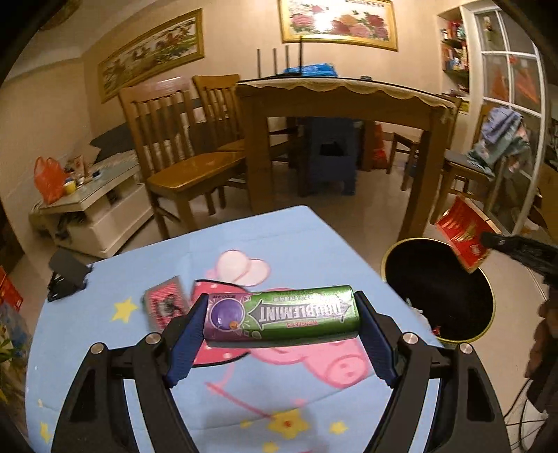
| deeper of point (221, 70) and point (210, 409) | point (221, 70) |
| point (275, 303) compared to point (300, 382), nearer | point (275, 303) |
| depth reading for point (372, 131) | 1679 mm |
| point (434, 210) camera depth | 1112 mm |
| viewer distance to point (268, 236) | 356 mm |
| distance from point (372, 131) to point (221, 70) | 1691 mm |
